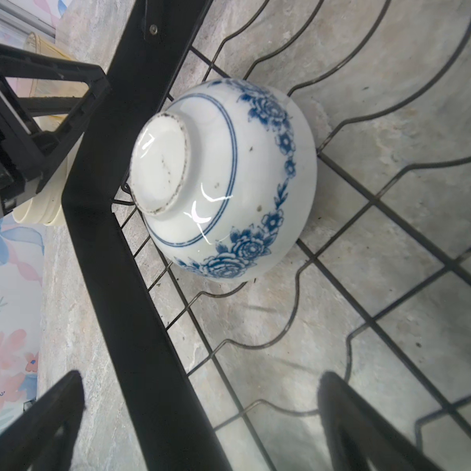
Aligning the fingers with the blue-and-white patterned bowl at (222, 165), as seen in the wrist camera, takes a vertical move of 6.2 centimetres up.
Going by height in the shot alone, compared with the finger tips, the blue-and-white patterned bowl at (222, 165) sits higher.
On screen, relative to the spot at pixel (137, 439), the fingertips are higher.
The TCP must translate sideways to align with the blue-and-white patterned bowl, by 1.1 centimetres to the right.
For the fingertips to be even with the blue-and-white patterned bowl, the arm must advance 5.1 centimetres.
